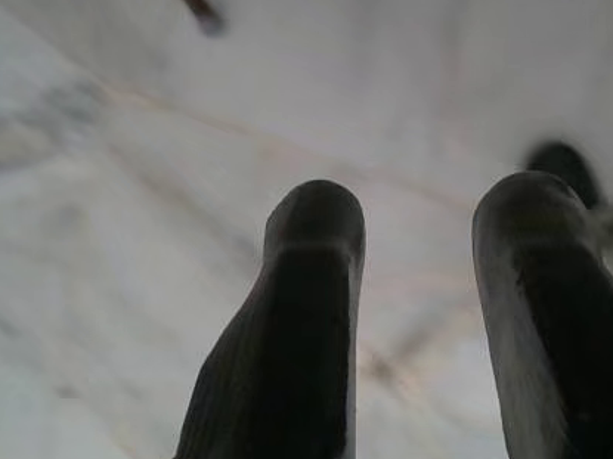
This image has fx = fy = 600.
What's the depth of the point at (18, 87) in this frame? A rough figure will do. Tell me briefly. Answer: 81 centimeters, roughly.
ok so the point at (370, 6) and the point at (213, 368), which one is further away from the camera in this shot
Answer in a sentence. Answer: The point at (370, 6) is deeper.
what depth is the point at (192, 270) at
A rough figure will do. Answer in a sentence. Answer: That's 74 centimeters.
Ranking the point at (98, 335) and the point at (415, 96) by distance from the camera, which comes out farther? Tell me briefly. Answer: Farther: the point at (98, 335)
Estimate the camera's range to the point at (500, 148). A rough figure will do. Answer in a sentence. Answer: Its depth is about 58 centimeters.
